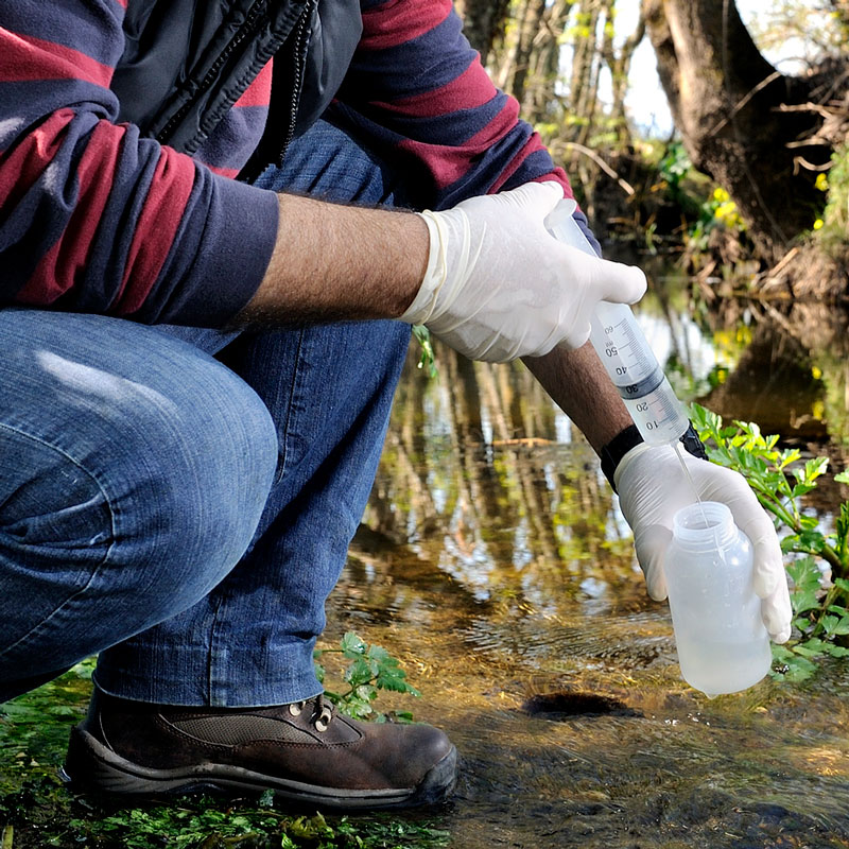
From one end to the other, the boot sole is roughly 1 ft.
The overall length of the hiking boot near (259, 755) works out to 1 ft.
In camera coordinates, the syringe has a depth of 4 ft.
